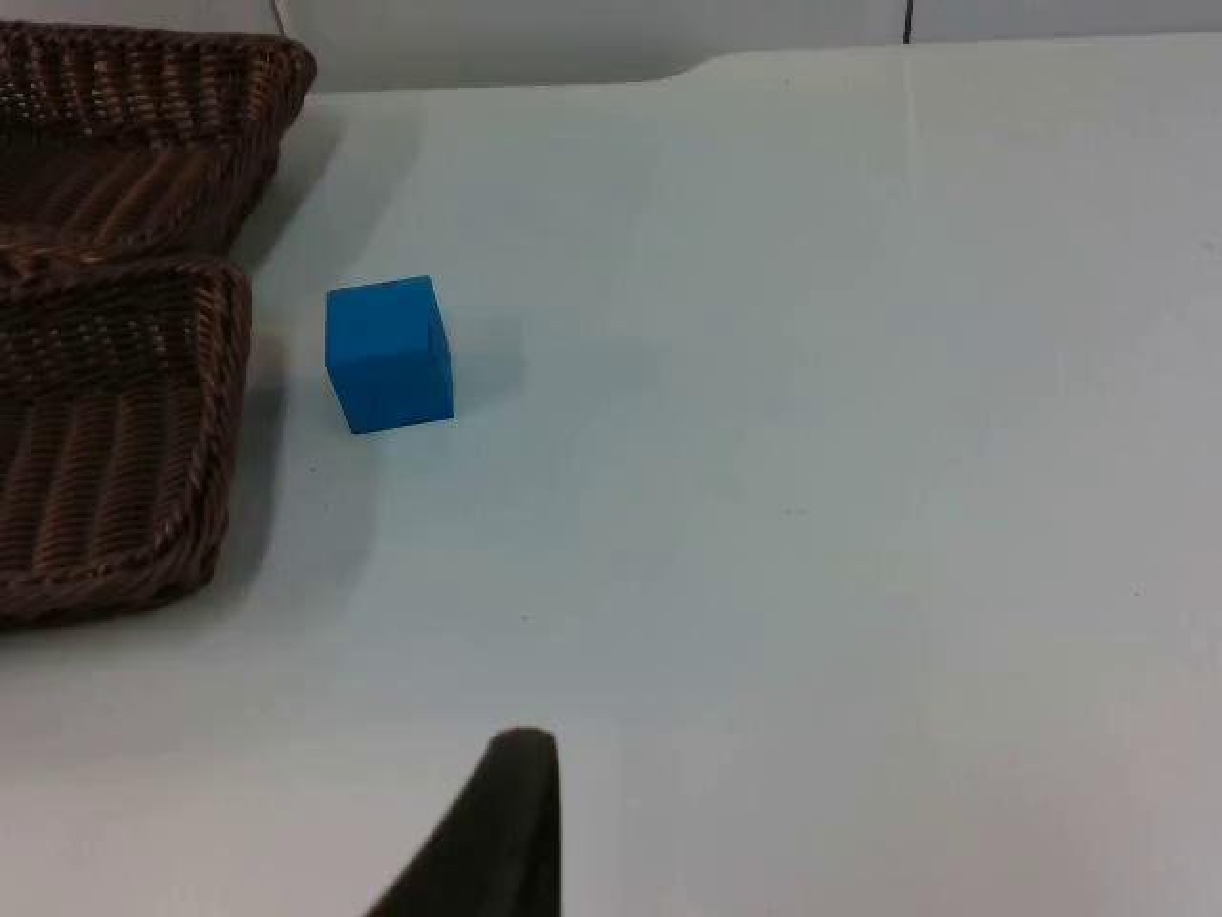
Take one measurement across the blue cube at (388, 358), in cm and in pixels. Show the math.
True size: about 6.7 cm
Opposite edges: (376, 284), (399, 426)
Size in the image = sqrt((399 - 376)^2 + (426 - 284)^2) = 144 px
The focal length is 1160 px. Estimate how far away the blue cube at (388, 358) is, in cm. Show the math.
Depth = focal length * true size / size in the image = 1160 * 6.7 / 144 = 54.0 cm
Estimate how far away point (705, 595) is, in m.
0.479
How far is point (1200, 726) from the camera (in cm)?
42.1
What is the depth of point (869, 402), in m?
0.540
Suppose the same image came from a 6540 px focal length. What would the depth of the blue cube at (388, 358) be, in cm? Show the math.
Depth = focal length * true size / size in the image = 6540 * 6.7 / 144 = 304.3 cm
